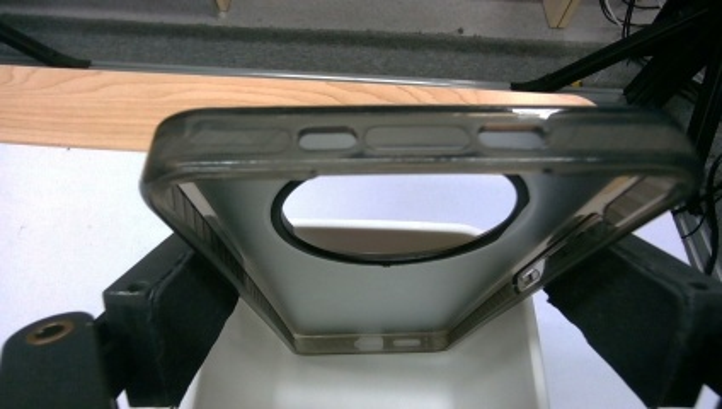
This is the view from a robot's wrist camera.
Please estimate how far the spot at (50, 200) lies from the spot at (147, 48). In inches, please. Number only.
48.9
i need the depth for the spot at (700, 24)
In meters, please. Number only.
0.883
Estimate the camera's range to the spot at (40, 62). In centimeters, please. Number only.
112.6
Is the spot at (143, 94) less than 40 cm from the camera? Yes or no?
Yes
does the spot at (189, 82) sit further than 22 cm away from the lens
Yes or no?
Yes
